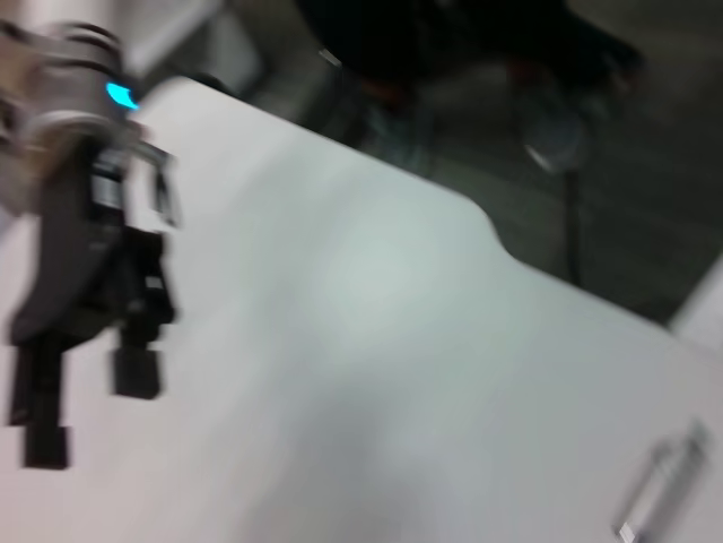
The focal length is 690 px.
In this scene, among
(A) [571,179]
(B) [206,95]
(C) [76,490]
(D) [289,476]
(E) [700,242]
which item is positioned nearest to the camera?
(D) [289,476]

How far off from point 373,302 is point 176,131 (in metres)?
0.290

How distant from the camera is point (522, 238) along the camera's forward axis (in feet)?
4.338

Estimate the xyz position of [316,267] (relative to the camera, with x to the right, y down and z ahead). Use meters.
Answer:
(-0.024, -0.005, 0.443)

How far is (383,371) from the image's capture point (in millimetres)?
379

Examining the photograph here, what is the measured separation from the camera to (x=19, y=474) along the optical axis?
1.484 feet

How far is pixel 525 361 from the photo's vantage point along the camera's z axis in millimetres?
348

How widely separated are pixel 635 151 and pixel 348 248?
106.0 cm

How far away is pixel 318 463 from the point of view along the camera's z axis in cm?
36.5

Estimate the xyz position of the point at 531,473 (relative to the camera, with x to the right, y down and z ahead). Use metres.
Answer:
(0.081, 0.091, 0.317)

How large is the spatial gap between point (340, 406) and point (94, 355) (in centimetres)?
20.5

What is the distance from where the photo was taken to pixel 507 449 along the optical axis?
0.327 m

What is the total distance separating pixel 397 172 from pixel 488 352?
0.155 m

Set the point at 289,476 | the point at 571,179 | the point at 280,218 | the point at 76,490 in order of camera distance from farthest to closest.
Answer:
1. the point at 571,179
2. the point at 280,218
3. the point at 76,490
4. the point at 289,476

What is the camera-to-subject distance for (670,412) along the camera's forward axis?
307 millimetres

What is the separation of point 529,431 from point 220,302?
0.739 ft

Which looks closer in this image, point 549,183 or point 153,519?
point 153,519

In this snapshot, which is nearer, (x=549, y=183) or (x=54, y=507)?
(x=54, y=507)

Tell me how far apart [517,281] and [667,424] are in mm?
107

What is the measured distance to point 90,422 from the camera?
1.481 feet

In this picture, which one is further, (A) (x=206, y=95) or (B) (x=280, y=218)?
(A) (x=206, y=95)

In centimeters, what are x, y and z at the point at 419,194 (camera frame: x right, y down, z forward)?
(4.2, -5.2, 44.3)

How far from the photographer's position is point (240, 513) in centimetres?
36.9
